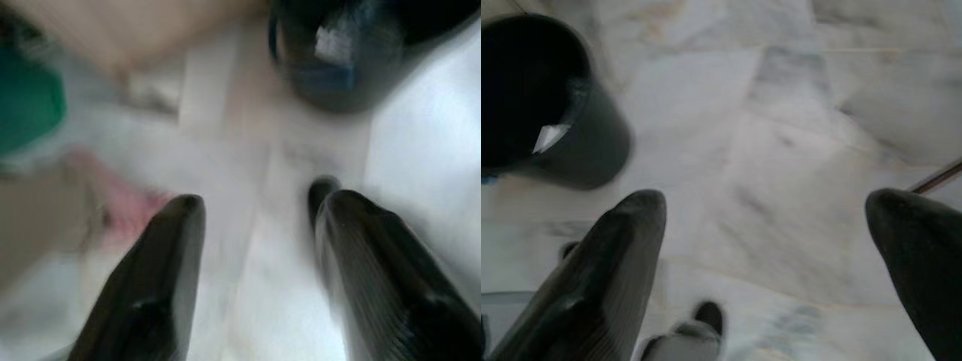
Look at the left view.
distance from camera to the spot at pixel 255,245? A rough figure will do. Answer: I'd estimate 24 in.
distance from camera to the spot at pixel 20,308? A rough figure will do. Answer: I'd estimate 33 in.
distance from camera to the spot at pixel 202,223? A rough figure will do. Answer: I'd estimate 4 in.
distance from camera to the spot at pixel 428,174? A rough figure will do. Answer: I'd estimate 22 in.
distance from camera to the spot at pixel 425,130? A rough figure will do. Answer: I'd estimate 23 in.
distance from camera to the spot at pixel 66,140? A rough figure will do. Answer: I'd estimate 33 in.
